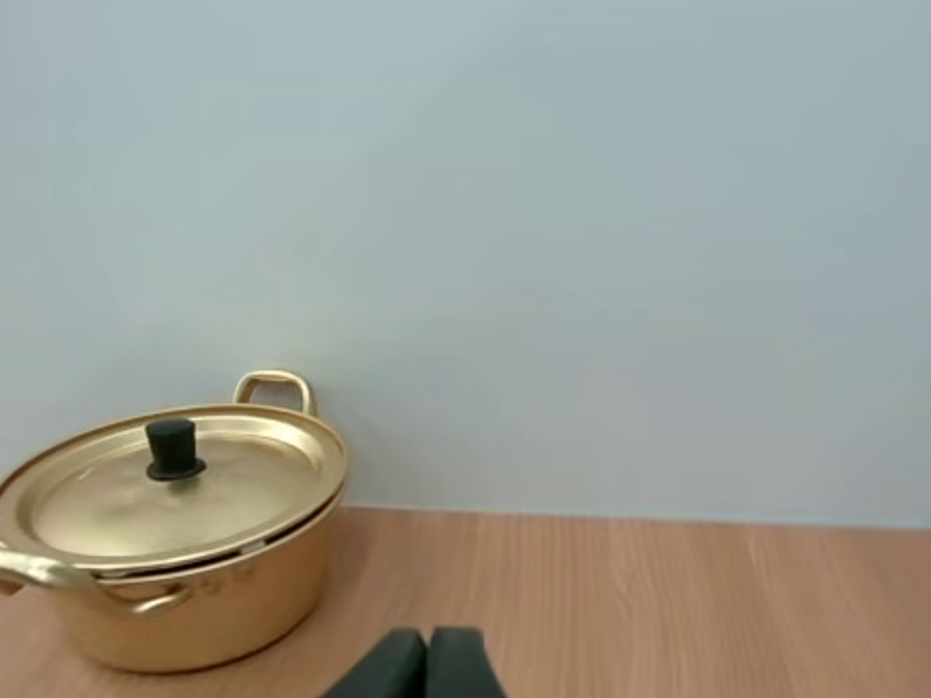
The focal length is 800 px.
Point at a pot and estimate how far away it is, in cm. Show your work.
Location: (171, 530)
Edge pixels: (38, 588), (345, 479)
Size in pixels = √((345 - 38)² + (588 - 479)²) = 326 px
Actual size ≈ 13.7 cm
Depth = focal length · actual size / size in pixels = 800 · 13.7 / 326 = 33.6 cm
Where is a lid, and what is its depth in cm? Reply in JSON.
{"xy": [176, 486], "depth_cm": 38.0}
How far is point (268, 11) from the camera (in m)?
0.392
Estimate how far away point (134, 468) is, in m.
0.398
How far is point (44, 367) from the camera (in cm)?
49.4
